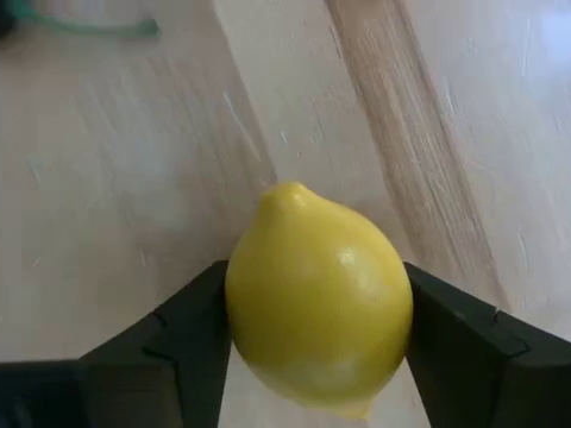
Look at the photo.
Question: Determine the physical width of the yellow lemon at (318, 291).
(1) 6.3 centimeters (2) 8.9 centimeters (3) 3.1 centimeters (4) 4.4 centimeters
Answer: 4

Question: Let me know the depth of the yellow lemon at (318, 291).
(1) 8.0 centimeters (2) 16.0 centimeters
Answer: 1

